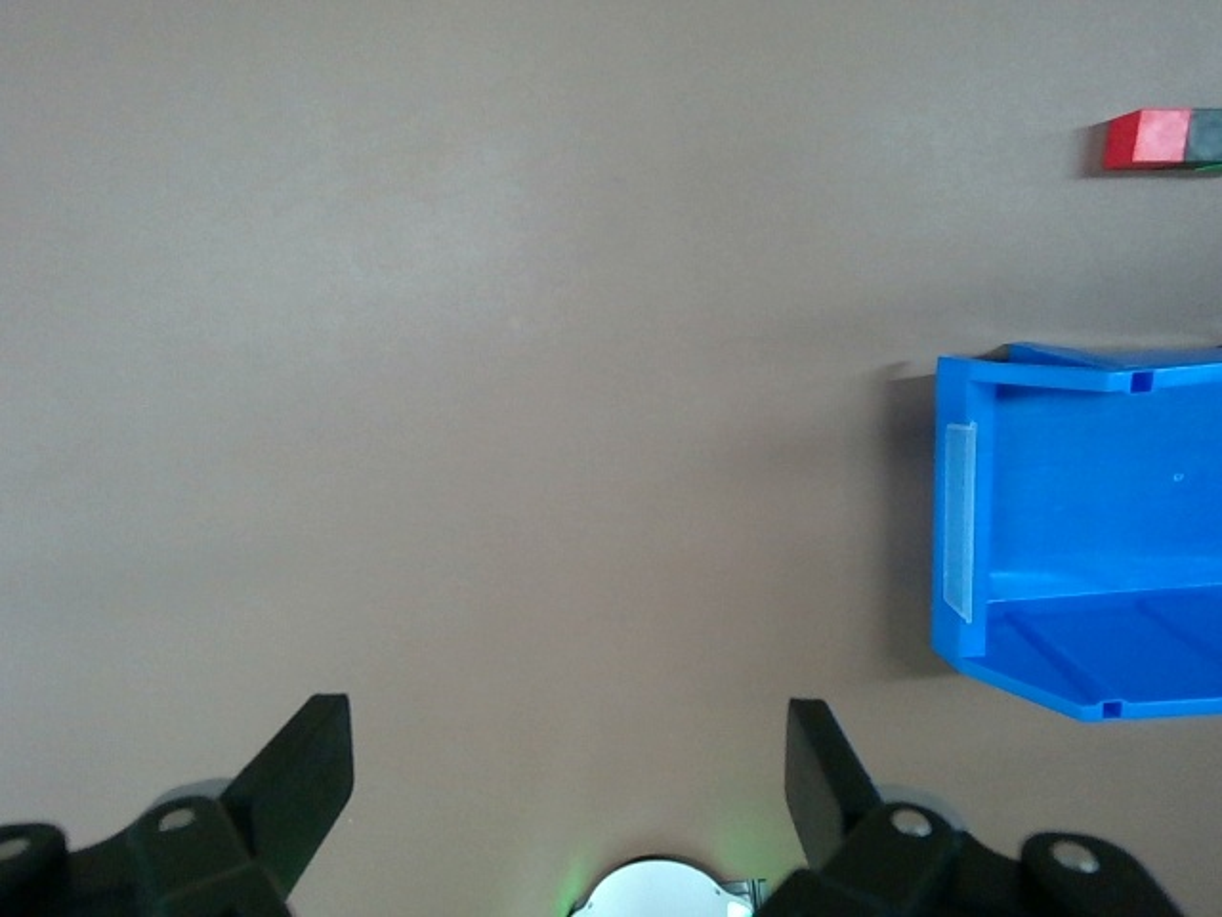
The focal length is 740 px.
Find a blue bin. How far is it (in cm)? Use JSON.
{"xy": [1079, 459], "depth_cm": 58.4}
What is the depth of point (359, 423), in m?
0.60
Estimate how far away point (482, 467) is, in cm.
60.7
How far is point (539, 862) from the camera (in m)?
0.70
